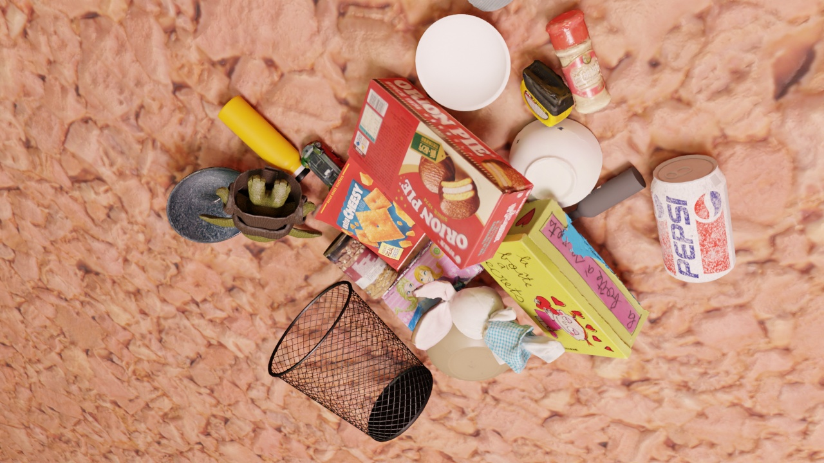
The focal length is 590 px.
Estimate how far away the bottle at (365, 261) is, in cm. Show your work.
Endpoints: (333, 240), (389, 288)
Actual size ≈ 11.1 cm
Size in the image = √((389 - 333)² + (288 - 240)²) = 74 px
Depth = focal length · actual size / size in the image = 590 · 11.1 / 74 = 88.5 cm
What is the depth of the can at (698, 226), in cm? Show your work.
Endpoints: (683, 155), (701, 282)
Actual size ≈ 15.0 cm
Size in the image = √((701 - 683)² + (282 - 155)²) = 128 px
Depth = focal length · actual size / size in the image = 590 · 15.0 / 128 = 69.1 cm
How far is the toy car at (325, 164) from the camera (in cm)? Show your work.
Endpoints: (305, 146), (338, 176)
Actual size ≈ 6.3 cm
Size in the image = √((338 - 305)² + (176 - 146)²) = 45 px
Depth = focal length · actual size / size in the image = 590 · 6.3 / 45 = 82.6 cm
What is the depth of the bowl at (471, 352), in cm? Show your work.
Endpoints: (452, 325), (501, 374)
Actual size ≈ 10.5 cm
Size in the image = √((501 - 452)² + (374 - 325)²) = 69 px
Depth = focal length · actual size / size in the image = 590 · 10.5 / 69 = 89.8 cm
